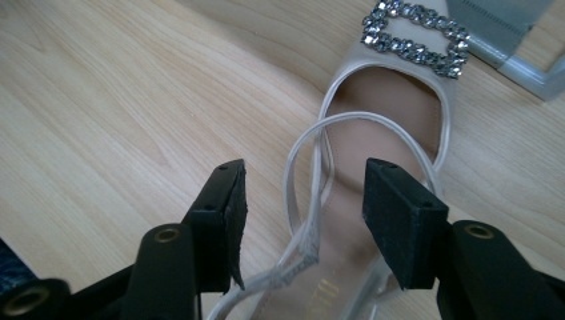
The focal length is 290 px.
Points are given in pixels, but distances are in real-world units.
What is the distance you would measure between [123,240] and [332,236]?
14.4 centimetres

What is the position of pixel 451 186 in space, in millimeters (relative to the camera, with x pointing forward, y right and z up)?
(180, 106, -16)

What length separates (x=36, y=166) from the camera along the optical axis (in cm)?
21.7

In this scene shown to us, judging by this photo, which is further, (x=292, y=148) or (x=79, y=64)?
(x=79, y=64)

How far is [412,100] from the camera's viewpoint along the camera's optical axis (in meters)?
0.179

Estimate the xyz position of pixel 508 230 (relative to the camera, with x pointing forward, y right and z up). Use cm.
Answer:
(17.4, 13.7, -4.2)

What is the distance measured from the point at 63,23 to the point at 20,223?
0.518ft

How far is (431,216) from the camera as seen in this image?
7.0 centimetres

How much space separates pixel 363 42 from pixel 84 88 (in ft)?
0.674

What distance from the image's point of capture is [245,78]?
206 millimetres

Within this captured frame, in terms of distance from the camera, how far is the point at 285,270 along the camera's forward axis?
18.5cm

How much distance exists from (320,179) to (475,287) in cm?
13.6

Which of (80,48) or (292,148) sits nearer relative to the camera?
(292,148)

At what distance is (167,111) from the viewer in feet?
0.687

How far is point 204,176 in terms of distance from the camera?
0.657 feet

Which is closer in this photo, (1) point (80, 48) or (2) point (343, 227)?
(2) point (343, 227)

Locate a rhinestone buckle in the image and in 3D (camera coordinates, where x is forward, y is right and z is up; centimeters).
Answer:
[415,35], at (15.4, 7.1, 6.6)

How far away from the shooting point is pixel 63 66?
22.5 cm

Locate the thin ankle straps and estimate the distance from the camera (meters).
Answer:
[313,200], 0.186 meters
